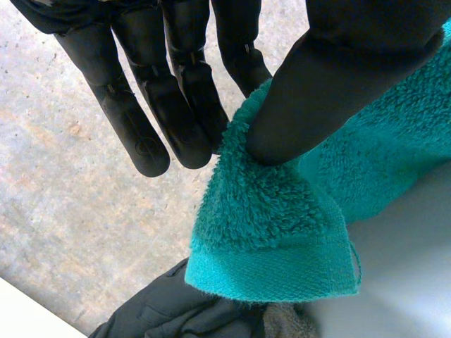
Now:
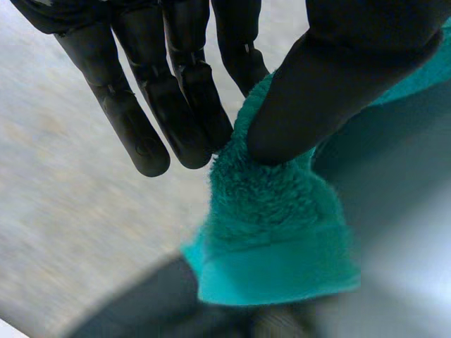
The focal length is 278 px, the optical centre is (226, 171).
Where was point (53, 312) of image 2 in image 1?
[81, 298]
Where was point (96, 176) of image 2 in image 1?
[118, 177]
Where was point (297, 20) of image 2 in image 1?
[307, 29]
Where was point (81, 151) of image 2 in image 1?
[105, 155]
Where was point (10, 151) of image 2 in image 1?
[43, 154]
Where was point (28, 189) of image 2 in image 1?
[59, 189]
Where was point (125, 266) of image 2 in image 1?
[144, 259]
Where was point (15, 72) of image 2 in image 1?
[47, 83]
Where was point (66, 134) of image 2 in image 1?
[92, 139]
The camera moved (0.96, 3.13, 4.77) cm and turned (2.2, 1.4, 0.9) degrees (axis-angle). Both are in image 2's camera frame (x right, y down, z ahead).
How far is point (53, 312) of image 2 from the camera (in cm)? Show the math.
Same point in image 1: (81, 298)
Lens distortion: small
Corrected for the turn = (81, 298) rotated by (-2.2, -1.4, -0.9) degrees = (72, 315)
Shift in x = 72 - 53 = 19 px
Pixels from centre = 72 - 226 = -154 px
Depth = (focal length * move right - pixels from centre * move ahead) / shift = (278 * 0.96 - (-154) * 4.77) / 19 = (266.88 - (-734.58)) / 19 = 1001.46 / 19 = 52.7 cm
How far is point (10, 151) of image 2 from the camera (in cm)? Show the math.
Same point in image 1: (43, 154)
Lens distortion: small
Corrected for the turn = (43, 154) rotated by (-2.2, -1.4, -0.9) degrees = (33, 167)
Shift in x = 33 - 10 = 23 px
Pixels from centre = 33 - 226 = -193 px
Depth = (focal length * move right - pixels from centre * move ahead) / shift = (278 * 0.96 - (-193) * 4.77) / 23 = (266.88 - (-920.61)) / 23 = 1187.49 / 23 = 51.6 cm
